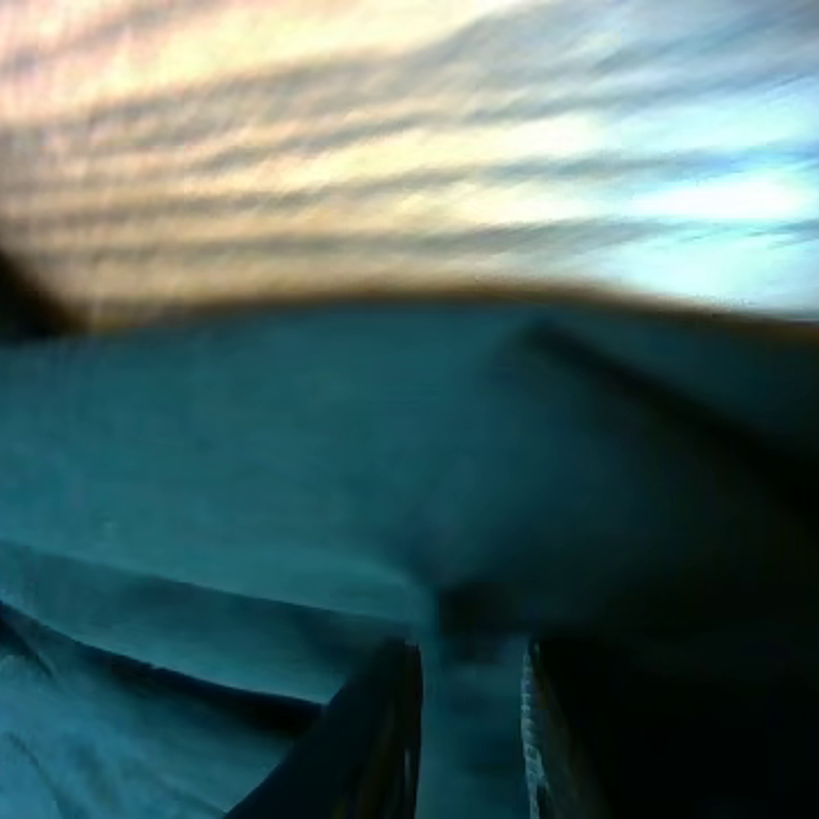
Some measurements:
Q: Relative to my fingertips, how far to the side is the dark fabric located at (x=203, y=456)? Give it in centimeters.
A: 3.9 centimetres to the left.
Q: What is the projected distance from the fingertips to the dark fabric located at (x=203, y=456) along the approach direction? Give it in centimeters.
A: Around 2.4 centimetres.
